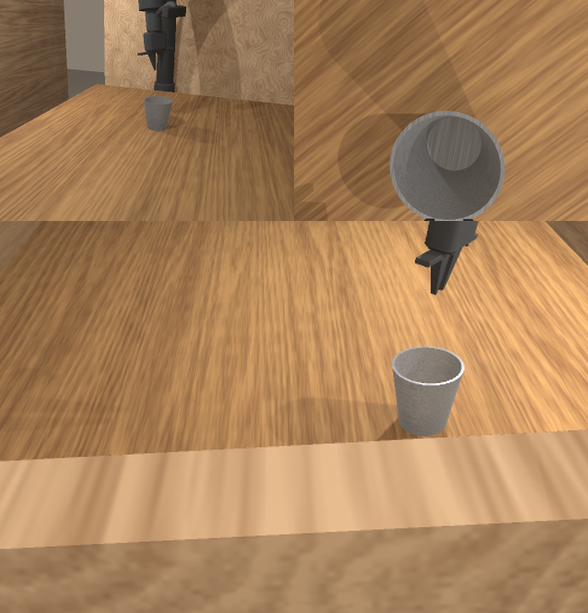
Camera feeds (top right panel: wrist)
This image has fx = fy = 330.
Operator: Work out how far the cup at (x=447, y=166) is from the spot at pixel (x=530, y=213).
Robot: 91 mm
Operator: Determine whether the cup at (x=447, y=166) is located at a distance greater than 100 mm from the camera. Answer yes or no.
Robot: yes
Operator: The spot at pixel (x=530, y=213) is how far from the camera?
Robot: Roughly 314 mm from the viewpoint.
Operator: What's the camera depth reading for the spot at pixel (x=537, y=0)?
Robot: Its depth is about 291 mm.
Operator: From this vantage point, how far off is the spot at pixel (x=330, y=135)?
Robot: Somewhere near 326 mm.
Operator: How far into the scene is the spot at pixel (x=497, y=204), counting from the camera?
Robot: It's 316 mm away.
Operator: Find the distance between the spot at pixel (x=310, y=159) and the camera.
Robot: 331 mm or so.
